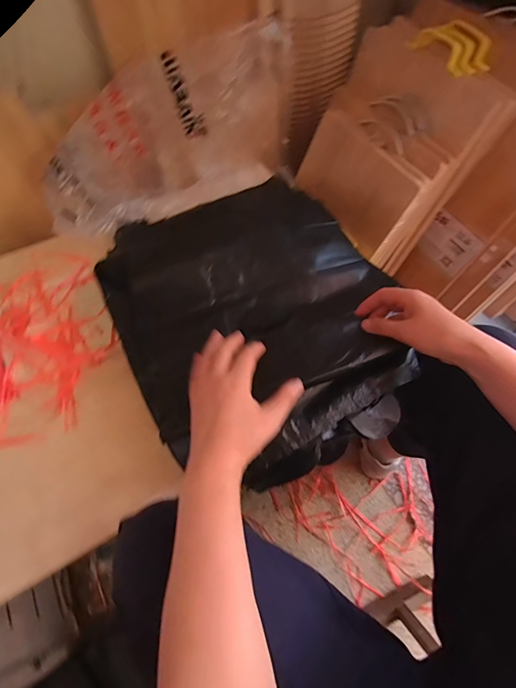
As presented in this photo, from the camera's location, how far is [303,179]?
2.473ft

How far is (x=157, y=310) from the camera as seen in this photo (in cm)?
48.6

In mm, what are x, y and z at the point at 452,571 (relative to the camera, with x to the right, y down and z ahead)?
(224, 261, 423)

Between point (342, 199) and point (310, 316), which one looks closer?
point (310, 316)

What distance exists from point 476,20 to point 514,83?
12.1 cm

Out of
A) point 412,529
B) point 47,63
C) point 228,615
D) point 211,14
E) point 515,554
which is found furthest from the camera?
point 412,529

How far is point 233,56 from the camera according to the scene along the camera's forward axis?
0.536 metres

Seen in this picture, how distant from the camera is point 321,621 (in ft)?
1.233

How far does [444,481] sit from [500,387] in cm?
16.8

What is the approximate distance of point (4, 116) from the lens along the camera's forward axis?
570 millimetres

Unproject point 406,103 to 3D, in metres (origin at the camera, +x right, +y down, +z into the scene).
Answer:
(0.241, -0.390, 0.580)

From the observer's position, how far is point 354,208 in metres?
0.658

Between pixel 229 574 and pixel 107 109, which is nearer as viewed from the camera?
pixel 229 574

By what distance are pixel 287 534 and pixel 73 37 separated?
0.955 metres

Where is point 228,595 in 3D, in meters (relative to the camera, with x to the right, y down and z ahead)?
(-0.023, 0.194, 0.285)

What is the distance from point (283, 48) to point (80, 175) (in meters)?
0.403

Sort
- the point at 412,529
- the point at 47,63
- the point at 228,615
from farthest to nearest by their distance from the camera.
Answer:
the point at 412,529 > the point at 47,63 > the point at 228,615

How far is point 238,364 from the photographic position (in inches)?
14.88

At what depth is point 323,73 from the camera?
701mm

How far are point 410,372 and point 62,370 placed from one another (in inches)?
18.57

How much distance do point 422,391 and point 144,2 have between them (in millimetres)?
733

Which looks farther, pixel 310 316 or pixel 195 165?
pixel 195 165

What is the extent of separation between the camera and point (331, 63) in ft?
2.274
